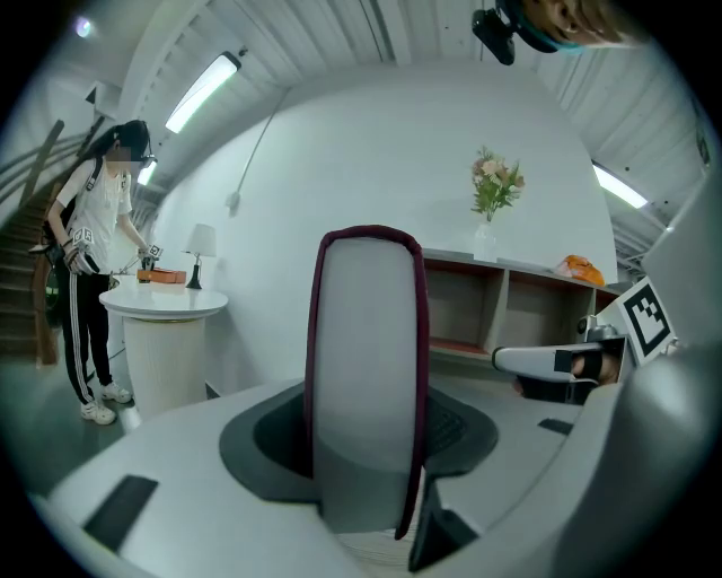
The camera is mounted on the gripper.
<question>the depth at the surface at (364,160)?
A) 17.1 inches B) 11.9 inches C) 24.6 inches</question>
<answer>C)</answer>
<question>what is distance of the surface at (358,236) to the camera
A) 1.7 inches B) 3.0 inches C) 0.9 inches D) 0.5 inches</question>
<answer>B)</answer>
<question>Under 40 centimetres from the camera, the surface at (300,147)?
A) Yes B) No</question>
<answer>B)</answer>
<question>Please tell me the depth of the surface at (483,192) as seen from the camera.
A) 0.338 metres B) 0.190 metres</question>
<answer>A)</answer>
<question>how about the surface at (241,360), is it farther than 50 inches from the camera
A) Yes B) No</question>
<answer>B)</answer>
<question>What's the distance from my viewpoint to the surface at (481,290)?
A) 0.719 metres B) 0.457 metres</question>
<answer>B)</answer>
